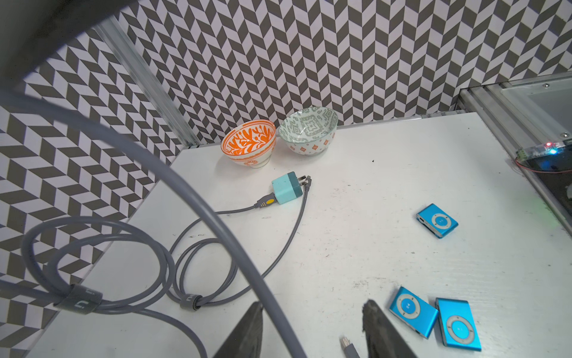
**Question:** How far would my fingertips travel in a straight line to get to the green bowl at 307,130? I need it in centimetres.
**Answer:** 37.9

